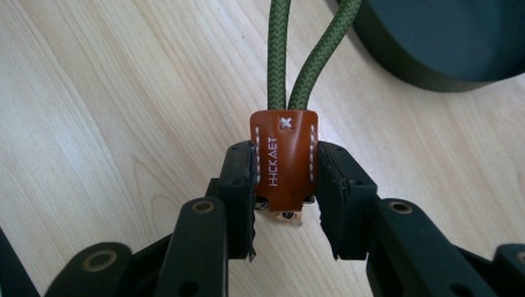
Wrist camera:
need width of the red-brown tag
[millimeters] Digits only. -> 21
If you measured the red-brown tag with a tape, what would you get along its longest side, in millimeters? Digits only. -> 36
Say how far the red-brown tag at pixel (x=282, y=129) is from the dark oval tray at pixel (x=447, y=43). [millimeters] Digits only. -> 181
